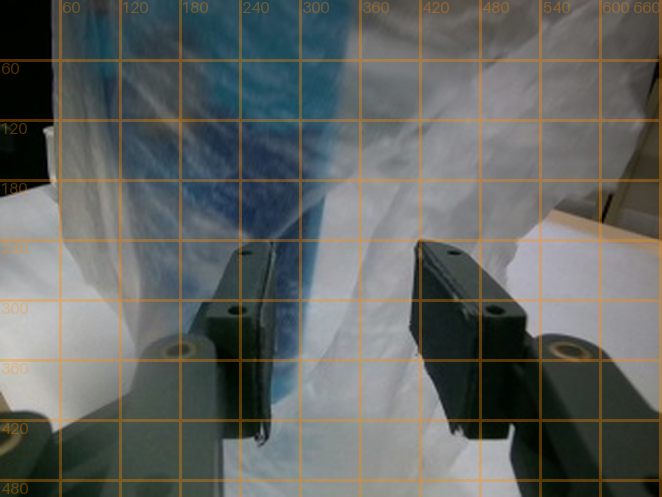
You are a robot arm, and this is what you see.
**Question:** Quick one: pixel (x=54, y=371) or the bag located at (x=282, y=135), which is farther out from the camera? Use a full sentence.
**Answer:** As for the bag located at (x=282, y=135) and pixel (x=54, y=371), the farther away is pixel (x=54, y=371).

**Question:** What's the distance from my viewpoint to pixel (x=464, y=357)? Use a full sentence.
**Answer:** Relative to the camera, pixel (x=464, y=357) sits at a depth of 0.077 m.

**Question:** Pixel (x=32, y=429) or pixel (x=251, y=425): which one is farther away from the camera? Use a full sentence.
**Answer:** Comparing pixel (x=251, y=425) and pixel (x=32, y=429), the more distant object is pixel (x=251, y=425).

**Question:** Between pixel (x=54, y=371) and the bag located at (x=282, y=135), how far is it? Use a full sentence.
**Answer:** The vector from the bag located at (x=282, y=135) to pixel (x=54, y=371) has a length of 0.279 m.

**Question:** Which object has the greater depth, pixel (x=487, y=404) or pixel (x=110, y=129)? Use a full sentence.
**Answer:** As for pixel (x=487, y=404) and pixel (x=110, y=129), the farther away is pixel (x=110, y=129).

